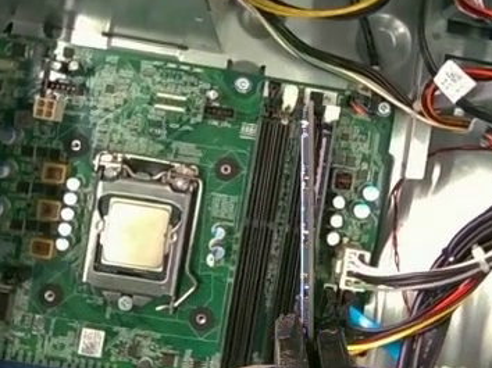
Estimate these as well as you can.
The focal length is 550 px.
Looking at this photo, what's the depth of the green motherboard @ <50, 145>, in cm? about 27 cm
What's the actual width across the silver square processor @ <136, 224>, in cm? about 3 cm
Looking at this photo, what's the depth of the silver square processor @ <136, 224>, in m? about 0.27 m
